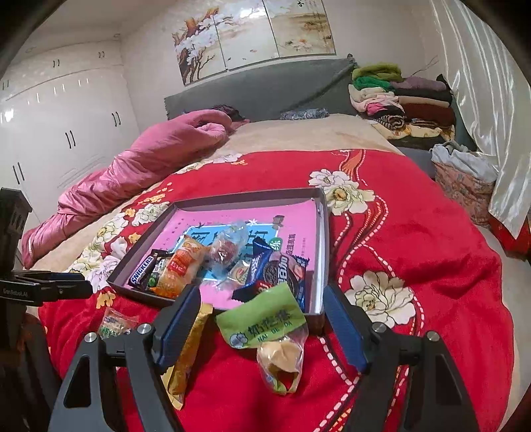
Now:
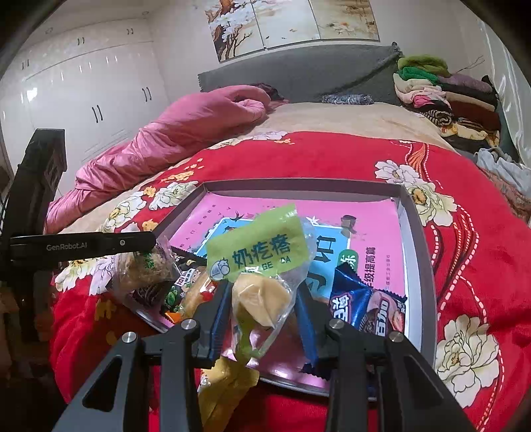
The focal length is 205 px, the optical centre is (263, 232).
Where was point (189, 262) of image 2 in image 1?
[167, 258]
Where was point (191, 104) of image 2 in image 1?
[160, 133]
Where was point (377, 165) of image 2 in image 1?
[311, 175]
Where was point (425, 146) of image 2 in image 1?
[362, 152]
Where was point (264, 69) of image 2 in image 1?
[226, 91]
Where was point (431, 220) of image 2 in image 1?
[347, 210]
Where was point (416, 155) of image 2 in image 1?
[351, 161]
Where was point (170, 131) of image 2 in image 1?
[141, 158]
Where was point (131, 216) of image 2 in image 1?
[117, 232]
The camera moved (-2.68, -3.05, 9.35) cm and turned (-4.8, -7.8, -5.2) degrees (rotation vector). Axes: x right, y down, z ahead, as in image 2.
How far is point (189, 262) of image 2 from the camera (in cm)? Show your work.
Same point in image 1: (167, 258)
Lens distortion: too large to triangulate
Depth by eye ≈ 19.3 cm
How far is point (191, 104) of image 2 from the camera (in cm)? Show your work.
Same point in image 1: (160, 133)
Lens distortion: too large to triangulate
Depth by eye ≈ 65.0 cm
